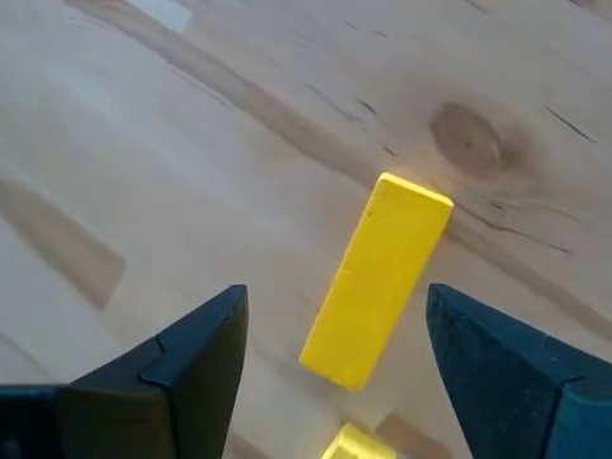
How far back from the lens is the surface at x=43, y=333 (metres)? Answer: 0.204m.
camera to the surface at x=84, y=270 distance pls
Use metres. Answer: 0.189m.
Which object lies further away from the lens, the surface at x=448, y=86 or the surface at x=102, y=307? Answer: The surface at x=102, y=307.
From this vantage point, how far off is the surface at x=160, y=23 (metres)? Answer: 0.154m.
Between the surface at x=360, y=110 and the surface at x=241, y=335, which is further from where the shot was taken? Answer: The surface at x=360, y=110.
Based on this photo, what's the distance between the surface at x=448, y=86 and the surface at x=360, y=110 (metres)? Answer: 0.029m.
Measure the straight-line distance from the surface at x=84, y=270 to the surface at x=241, y=335. Use metres. Answer: 0.128m.
